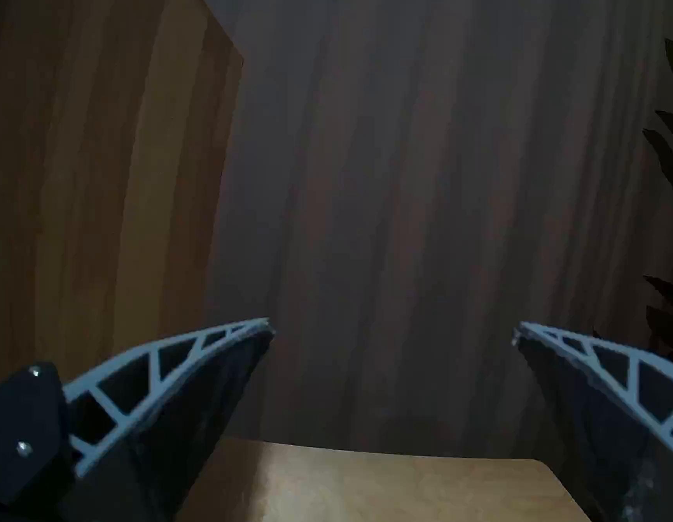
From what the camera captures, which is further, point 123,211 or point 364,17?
point 364,17

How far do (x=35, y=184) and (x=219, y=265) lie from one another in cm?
85.5

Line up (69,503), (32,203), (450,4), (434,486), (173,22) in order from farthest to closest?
1. (450,4)
2. (434,486)
3. (173,22)
4. (32,203)
5. (69,503)

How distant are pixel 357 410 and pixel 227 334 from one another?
99.9 centimetres

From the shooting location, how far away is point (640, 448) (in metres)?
0.056

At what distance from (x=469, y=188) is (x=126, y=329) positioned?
84.0 cm

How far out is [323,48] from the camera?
880 millimetres

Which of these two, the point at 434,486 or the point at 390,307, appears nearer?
the point at 434,486

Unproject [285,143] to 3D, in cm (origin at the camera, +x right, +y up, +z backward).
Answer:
(-12.9, 28.3, -91.8)

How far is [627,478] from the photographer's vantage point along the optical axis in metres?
0.059

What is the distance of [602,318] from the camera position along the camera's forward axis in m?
0.970

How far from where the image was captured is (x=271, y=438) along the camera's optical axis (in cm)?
105.1

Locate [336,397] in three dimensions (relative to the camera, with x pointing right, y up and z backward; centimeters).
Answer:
(-0.4, -36.0, -102.0)

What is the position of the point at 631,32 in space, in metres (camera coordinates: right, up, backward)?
(0.821, 0.638, -0.821)

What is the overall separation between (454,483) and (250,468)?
0.694 feet

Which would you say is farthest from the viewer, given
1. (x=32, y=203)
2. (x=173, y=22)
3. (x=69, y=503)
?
(x=173, y=22)

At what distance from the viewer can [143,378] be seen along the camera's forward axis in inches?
3.27

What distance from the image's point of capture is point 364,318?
979mm

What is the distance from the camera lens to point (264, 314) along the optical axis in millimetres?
990

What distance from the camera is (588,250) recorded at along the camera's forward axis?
0.935 metres

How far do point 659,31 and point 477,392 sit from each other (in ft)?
3.878

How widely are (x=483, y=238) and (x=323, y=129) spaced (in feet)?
1.608
